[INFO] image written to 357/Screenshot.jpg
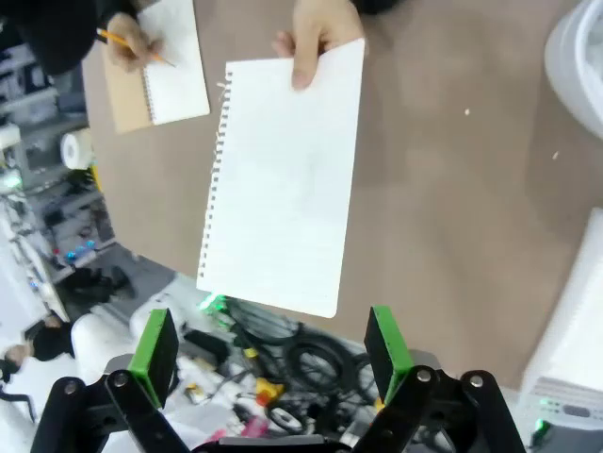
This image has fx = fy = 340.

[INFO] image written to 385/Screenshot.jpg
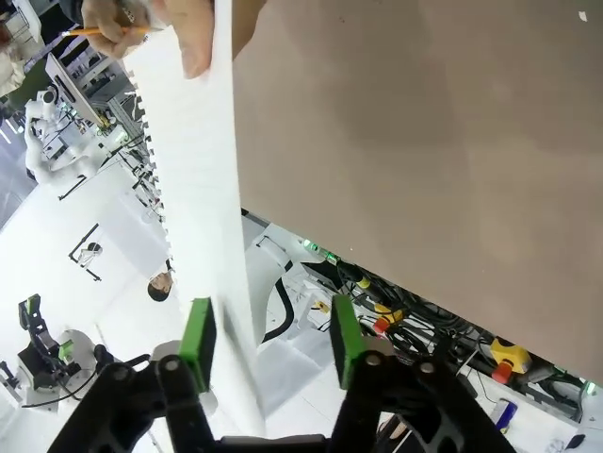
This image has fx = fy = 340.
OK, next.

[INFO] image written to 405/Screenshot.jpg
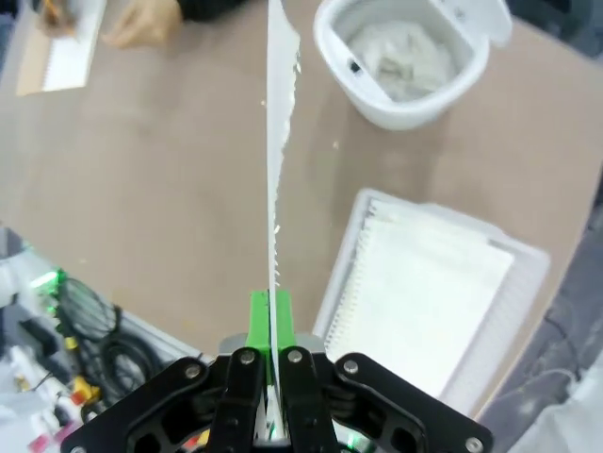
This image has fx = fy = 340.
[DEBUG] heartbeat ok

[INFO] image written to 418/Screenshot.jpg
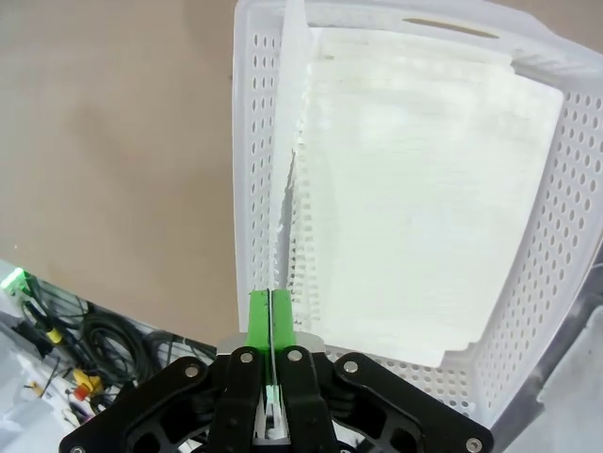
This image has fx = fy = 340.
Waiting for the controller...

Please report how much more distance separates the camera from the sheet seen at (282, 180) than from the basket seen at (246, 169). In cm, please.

6

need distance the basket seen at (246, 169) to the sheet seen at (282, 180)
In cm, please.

6

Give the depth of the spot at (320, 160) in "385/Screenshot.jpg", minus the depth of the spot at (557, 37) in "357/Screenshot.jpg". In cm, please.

17

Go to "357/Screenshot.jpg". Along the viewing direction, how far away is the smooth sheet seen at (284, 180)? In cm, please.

26

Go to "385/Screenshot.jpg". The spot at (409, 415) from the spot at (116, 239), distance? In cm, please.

264

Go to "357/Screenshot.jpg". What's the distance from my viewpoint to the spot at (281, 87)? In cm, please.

27

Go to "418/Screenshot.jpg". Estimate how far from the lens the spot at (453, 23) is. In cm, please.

14

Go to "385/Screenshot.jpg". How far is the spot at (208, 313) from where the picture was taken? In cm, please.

13

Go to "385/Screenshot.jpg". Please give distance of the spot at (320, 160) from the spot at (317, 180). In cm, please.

4

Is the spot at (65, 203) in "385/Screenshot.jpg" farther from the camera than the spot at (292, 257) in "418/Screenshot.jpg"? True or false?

True

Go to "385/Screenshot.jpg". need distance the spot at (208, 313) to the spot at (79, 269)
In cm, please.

270

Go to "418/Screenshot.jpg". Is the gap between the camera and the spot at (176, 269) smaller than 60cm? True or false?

True

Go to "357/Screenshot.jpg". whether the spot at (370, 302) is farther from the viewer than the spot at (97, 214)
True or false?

False

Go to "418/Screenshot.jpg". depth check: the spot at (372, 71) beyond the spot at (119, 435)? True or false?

True

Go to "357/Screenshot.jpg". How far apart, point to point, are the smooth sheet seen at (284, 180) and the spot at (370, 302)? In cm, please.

29

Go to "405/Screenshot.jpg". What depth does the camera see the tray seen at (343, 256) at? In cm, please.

42

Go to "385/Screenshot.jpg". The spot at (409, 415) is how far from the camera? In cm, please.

9

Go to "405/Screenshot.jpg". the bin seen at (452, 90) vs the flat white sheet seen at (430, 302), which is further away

flat white sheet

